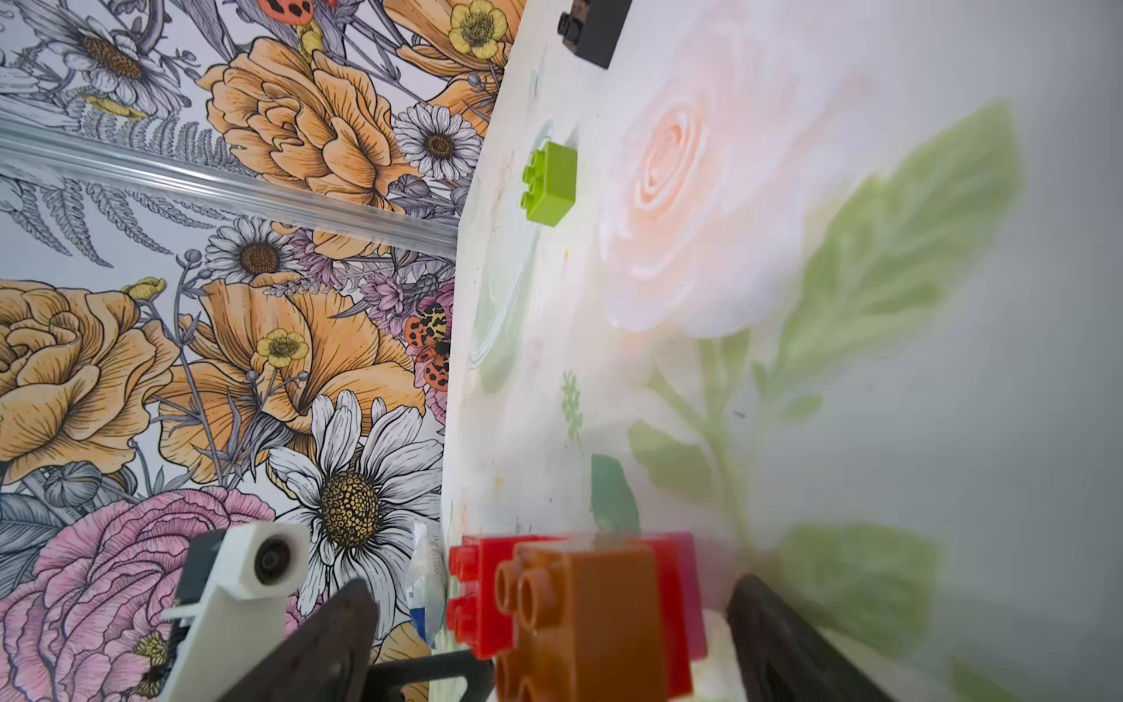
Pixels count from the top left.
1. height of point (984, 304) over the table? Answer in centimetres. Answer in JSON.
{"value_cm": 0.0}
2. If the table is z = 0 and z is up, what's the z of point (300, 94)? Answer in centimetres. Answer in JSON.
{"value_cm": 22.1}
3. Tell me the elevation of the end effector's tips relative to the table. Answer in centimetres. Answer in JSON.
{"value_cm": 4.9}
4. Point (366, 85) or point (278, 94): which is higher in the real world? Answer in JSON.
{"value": "point (278, 94)"}
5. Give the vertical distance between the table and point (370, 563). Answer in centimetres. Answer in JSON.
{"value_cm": 8.8}
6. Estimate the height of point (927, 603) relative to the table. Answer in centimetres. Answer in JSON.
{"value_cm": 0.0}
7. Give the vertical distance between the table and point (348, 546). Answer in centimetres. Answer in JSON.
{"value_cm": 12.0}
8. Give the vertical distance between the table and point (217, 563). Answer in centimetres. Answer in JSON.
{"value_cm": 15.6}
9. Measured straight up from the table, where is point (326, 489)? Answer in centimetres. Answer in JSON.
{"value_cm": 15.8}
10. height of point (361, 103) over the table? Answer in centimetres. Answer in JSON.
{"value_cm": 15.3}
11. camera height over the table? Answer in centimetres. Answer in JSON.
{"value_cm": 9.0}
